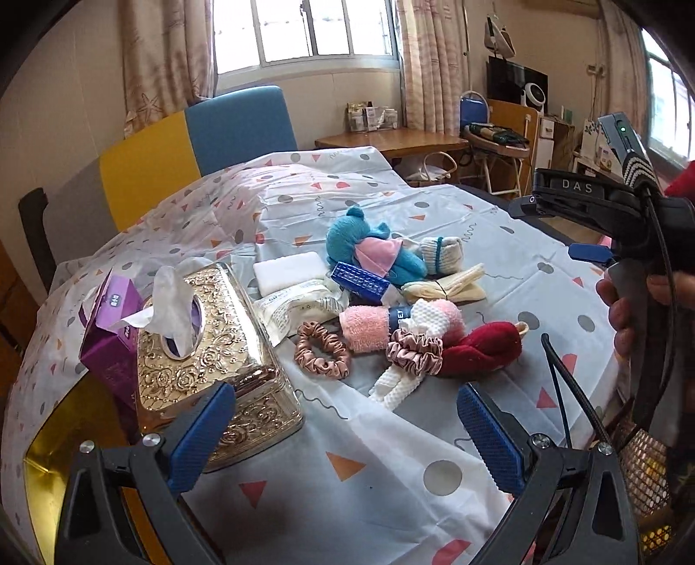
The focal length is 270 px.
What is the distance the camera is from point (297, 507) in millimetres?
168

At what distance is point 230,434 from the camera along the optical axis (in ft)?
0.55

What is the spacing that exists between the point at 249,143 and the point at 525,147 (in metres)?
1.57

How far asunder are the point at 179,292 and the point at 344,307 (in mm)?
190

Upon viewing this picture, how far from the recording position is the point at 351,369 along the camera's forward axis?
0.879 feet

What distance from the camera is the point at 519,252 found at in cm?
37.6

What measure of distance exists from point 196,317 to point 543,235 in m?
0.57

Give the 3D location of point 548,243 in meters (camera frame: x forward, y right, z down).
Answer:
(0.388, 0.386, -0.115)

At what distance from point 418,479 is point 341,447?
7.1 cm

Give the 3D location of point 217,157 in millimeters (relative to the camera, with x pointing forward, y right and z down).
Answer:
(763, -453, -519)

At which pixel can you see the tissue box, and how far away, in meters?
(217,343), 0.173 meters

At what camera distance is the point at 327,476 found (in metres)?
0.19

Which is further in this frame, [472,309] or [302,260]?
[302,260]

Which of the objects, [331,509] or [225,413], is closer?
[225,413]

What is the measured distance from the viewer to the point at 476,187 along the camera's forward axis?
1.58m

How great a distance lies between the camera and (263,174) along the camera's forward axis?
615 mm

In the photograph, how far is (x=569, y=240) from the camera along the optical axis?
398 mm

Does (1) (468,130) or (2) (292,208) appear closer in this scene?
(2) (292,208)
